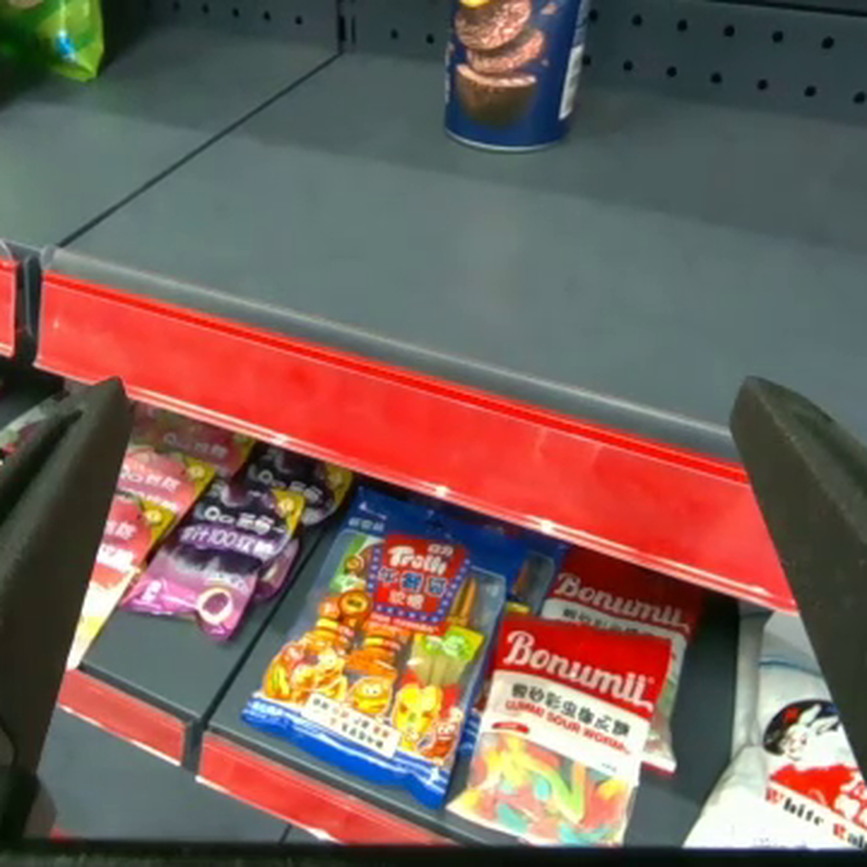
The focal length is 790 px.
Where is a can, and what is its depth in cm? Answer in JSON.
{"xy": [509, 73], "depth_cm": 36.8}
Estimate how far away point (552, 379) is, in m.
0.26
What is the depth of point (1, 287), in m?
0.32
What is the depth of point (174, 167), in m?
0.38
